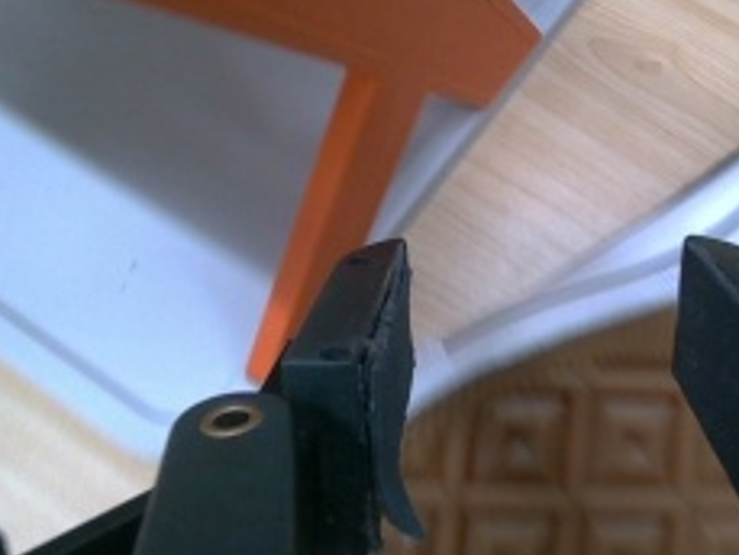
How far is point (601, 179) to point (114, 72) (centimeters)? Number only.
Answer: 16.0
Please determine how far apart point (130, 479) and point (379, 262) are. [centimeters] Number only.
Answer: 12.7
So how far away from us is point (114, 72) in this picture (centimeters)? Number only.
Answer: 23.5
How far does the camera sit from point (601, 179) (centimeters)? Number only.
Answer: 22.4
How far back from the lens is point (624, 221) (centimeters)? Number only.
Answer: 21.8
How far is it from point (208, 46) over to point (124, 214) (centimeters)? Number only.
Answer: 6.3
